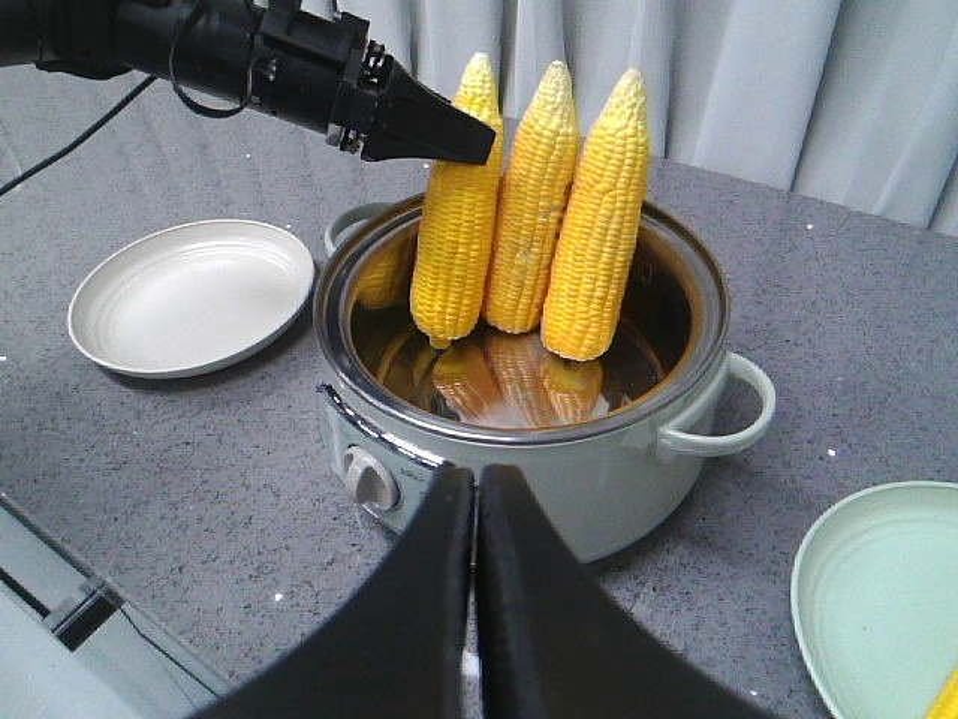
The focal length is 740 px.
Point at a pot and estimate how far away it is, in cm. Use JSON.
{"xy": [606, 435], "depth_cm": 34.9}
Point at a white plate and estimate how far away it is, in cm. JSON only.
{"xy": [198, 295], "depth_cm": 64.5}
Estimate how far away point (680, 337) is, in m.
0.442
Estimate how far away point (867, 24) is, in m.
0.615
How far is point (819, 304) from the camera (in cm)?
60.4
